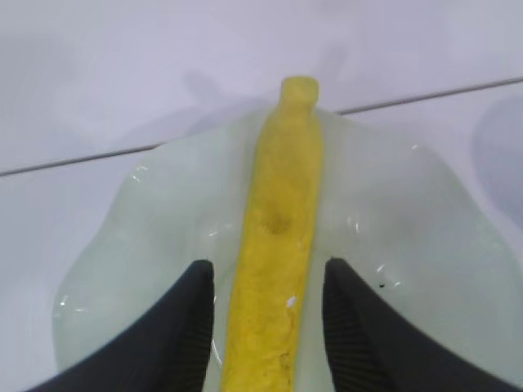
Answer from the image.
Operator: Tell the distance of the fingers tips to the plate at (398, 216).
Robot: 12.5 cm
